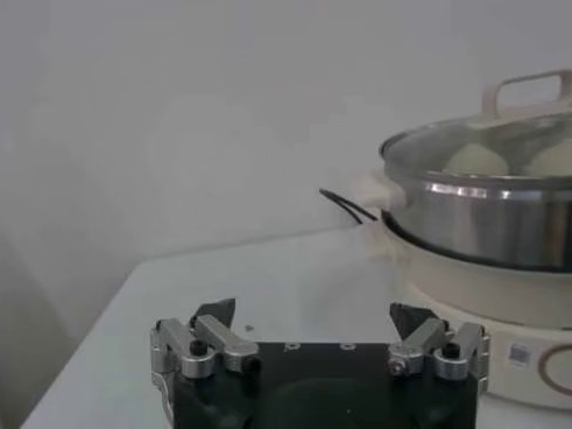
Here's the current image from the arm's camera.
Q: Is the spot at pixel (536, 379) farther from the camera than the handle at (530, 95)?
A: No.
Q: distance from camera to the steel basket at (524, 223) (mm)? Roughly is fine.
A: 279 millimetres.
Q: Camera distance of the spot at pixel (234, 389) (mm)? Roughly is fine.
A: 139 millimetres.
